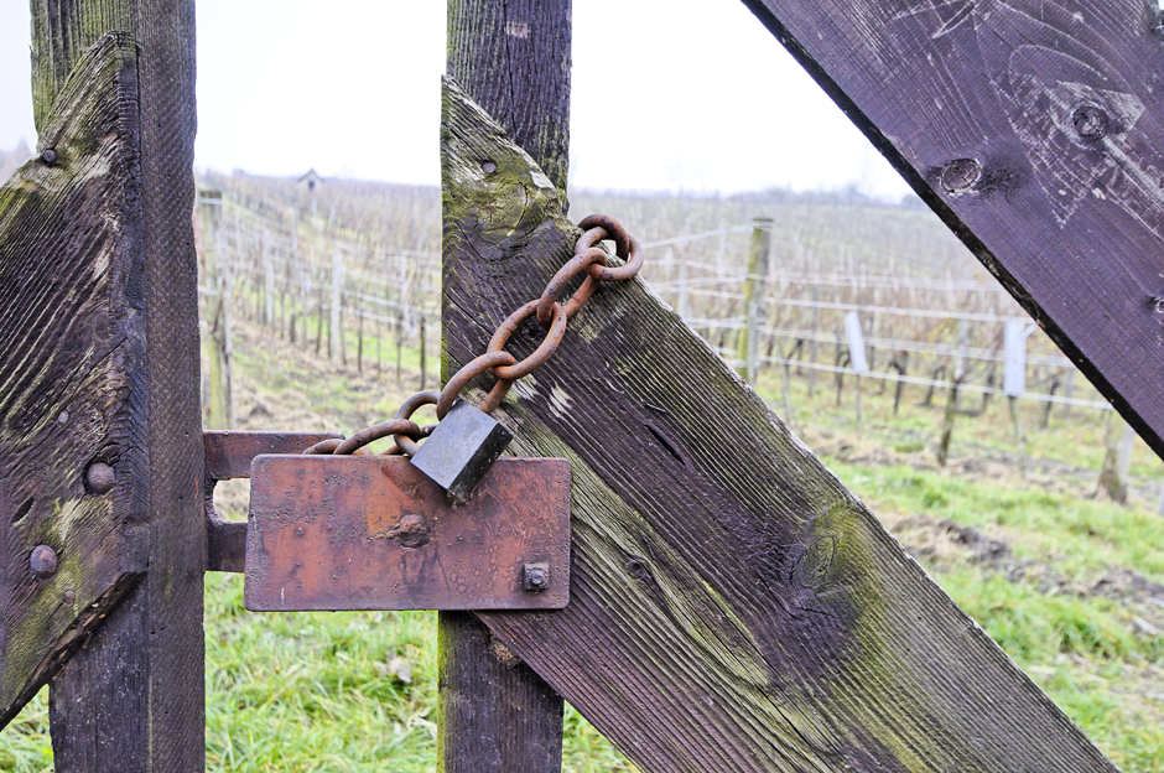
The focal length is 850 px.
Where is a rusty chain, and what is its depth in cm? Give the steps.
Position in the image: (502, 336)
Endpoints: (304, 452), (635, 239)
Apparent size = sqrt((635 - 304)**2 + (452 - 239)**2) = 394 px
Actual size ~ 20.0 cm
Distance = focal length * actual size / apparent size = 850 * 20.0 / 394 = 43.1 cm
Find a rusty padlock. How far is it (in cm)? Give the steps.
Position in the image: (462, 450)
Endpoints: (437, 483), (487, 414)
Apparent size = sqrt((487 - 437)**2 + (483 - 414)**2) = 85 px
Actual size ~ 4.2 cm
Distance = focal length * actual size / apparent size = 850 * 4.2 / 85 = 42.0 cm
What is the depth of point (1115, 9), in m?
0.42
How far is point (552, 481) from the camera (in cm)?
44.5
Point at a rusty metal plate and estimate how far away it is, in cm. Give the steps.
Position in the image: (404, 535)
Endpoints: (248, 533), (567, 538)
Apparent size = sqrt((567 - 248)**2 + (538 - 533)**2) = 319 px
Actual size ~ 16.5 cm
Distance = focal length * actual size / apparent size = 850 * 16.5 / 319 = 44.0 cm
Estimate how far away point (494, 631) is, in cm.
45.4
